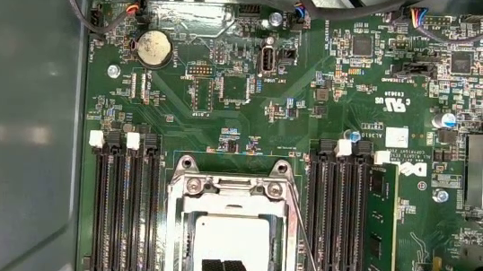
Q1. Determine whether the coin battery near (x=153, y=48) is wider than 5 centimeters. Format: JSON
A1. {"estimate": false}

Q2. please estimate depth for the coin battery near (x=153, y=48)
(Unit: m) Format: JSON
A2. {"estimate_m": 0.21}

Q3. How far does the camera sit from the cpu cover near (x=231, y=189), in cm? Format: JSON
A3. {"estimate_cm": 20}

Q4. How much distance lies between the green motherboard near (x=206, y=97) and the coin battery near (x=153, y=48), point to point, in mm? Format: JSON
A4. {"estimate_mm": 42}

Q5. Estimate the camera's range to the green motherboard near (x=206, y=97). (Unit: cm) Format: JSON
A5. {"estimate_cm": 21}

